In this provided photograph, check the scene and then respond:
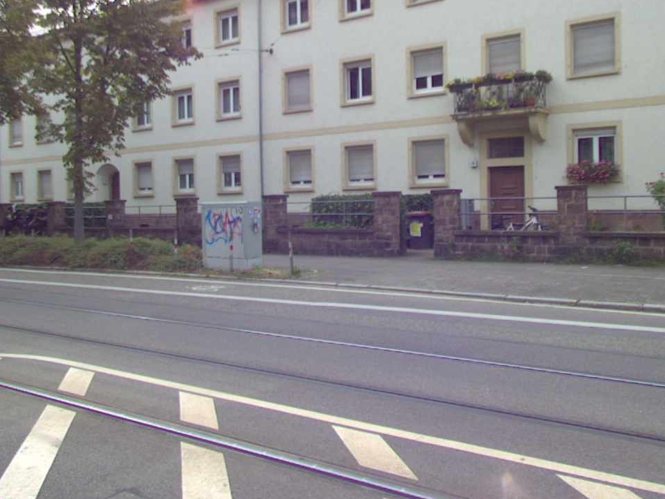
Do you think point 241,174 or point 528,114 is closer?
point 528,114

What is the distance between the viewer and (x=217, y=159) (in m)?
28.8

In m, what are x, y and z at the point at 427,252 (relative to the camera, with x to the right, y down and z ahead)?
(2.49, 0.06, 18.64)

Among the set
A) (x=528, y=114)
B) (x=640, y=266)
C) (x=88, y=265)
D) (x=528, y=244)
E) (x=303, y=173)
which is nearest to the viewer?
(x=640, y=266)

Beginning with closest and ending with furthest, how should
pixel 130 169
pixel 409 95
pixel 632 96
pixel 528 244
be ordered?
pixel 528 244 < pixel 632 96 < pixel 409 95 < pixel 130 169

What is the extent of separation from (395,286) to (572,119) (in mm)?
10830

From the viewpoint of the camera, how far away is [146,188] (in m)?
31.7

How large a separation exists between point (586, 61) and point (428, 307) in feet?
44.8

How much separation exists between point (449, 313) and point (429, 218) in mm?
10987

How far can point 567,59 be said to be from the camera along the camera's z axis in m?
20.5

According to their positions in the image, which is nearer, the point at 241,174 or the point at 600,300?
the point at 600,300

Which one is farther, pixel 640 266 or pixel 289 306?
pixel 640 266

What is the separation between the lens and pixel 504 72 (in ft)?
67.1

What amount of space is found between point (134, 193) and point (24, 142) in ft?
31.9

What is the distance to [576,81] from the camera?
2042cm

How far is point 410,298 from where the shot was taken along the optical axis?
10833 millimetres

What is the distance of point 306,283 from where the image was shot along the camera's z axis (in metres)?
13.4

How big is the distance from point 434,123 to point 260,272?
10.7 m

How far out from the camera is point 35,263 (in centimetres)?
1792

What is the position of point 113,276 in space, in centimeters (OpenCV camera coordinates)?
(-487, 57, 1526)

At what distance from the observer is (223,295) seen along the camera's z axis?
11.5 m

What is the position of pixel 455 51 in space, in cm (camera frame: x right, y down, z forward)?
(399, -623, 2246)

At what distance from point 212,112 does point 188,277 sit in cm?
1546
